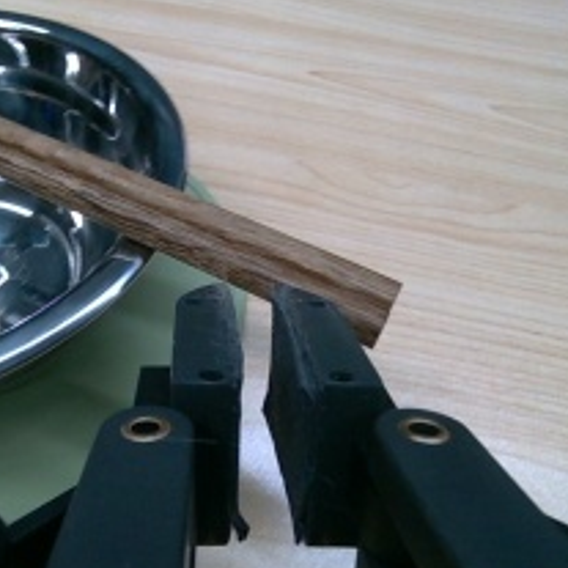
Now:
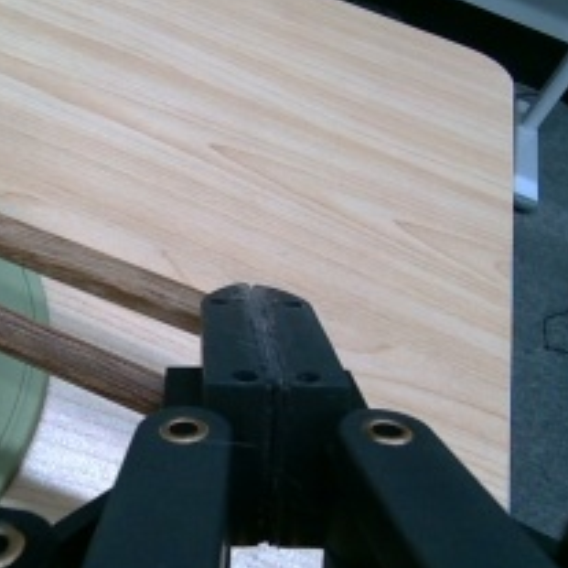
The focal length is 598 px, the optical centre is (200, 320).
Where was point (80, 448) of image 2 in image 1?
hidden
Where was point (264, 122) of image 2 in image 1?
[349, 45]
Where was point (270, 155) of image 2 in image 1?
[363, 71]
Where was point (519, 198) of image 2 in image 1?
hidden
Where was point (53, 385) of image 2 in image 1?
hidden
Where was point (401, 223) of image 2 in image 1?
[497, 107]
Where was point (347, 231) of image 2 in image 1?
[450, 122]
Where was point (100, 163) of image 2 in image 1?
[222, 102]
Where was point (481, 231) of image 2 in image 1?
out of view
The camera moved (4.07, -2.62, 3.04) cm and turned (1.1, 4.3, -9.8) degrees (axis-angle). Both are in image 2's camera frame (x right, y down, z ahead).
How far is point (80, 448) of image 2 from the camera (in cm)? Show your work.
Same point in image 1: hidden, so can't triangulate
Depth ≈ 14.6 cm
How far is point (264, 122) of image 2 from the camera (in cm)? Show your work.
Same point in image 1: (349, 45)
Lens distortion: small
Corrected for the turn = (349, 45) rotated by (-1.1, -4.3, 9.8) degrees = (344, 88)
Disparity in x = 344 - 264 = 80 px
Pixels from centre = 344 - 200 = 144 px
Depth = (focal length × move right - pixels from centre × move ahead) / disparity = (598 × 4.07 - 144 × 3.04) / 80 = (2433.86 - 437.76) / 80 = 1996.1 / 80 = 25.0 cm
